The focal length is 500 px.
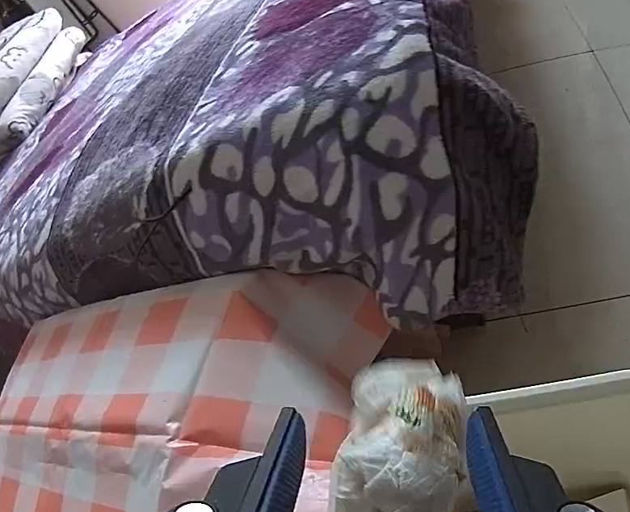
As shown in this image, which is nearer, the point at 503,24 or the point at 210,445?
the point at 210,445

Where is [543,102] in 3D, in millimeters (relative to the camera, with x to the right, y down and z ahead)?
(412, -295, 824)

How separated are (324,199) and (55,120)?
1306 mm

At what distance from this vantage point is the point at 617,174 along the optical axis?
0.64 m

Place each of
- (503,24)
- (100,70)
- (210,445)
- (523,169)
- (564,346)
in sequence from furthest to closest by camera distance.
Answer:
1. (100,70)
2. (503,24)
3. (564,346)
4. (523,169)
5. (210,445)

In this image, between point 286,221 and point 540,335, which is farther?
point 540,335

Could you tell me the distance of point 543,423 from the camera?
0.27 m

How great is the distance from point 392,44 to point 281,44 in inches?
7.16

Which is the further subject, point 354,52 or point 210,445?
point 354,52

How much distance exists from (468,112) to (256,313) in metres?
0.26

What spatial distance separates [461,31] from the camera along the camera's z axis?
0.53m

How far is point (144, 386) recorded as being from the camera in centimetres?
44.2

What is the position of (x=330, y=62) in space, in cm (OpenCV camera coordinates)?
(1.1, -18.8, 45.9)

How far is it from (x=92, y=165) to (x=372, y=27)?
440 mm

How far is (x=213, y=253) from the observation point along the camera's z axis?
51.4 cm

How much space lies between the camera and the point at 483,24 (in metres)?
1.13

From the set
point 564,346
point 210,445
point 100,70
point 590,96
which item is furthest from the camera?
point 100,70

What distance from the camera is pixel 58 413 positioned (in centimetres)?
49.1

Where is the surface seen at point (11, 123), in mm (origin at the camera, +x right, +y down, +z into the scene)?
(-1110, -495, 1519)

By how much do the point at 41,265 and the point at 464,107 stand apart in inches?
23.55

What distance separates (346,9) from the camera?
1.765ft

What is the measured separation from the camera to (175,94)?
65.8cm

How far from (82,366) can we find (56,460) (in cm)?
11.6
